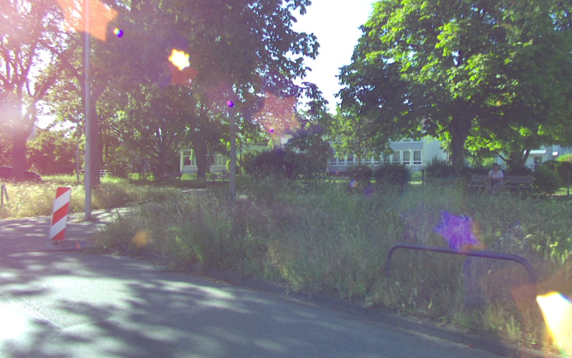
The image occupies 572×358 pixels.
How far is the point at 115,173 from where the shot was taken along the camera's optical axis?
35136mm

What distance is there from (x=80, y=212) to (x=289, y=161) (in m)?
9.79

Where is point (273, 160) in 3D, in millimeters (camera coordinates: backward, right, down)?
(-22199, -635, -929)

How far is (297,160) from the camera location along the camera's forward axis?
2063cm

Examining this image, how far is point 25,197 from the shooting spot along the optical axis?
16148 mm

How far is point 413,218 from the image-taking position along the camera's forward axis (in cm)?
725

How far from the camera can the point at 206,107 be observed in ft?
84.0

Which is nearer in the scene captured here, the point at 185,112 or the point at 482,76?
the point at 482,76

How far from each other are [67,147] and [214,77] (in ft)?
124

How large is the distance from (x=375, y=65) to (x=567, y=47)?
608cm

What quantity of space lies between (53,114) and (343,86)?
82.7 ft

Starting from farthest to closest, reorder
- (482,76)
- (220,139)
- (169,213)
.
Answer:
(220,139) > (482,76) > (169,213)

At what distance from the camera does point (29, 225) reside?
1151 centimetres

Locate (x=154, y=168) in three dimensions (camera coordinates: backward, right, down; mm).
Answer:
(-30979, -9293, -724)

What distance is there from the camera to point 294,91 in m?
10.0

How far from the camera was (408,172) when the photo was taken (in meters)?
17.9

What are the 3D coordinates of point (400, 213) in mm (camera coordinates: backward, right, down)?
(-7081, 1914, 559)

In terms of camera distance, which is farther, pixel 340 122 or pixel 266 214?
pixel 340 122

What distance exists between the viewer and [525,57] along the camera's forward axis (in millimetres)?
11771

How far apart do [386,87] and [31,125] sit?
18.3m

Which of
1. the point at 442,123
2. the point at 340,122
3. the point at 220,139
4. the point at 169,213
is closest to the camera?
the point at 169,213

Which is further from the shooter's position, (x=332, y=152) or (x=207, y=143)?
(x=207, y=143)

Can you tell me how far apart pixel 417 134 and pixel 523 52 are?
358 inches
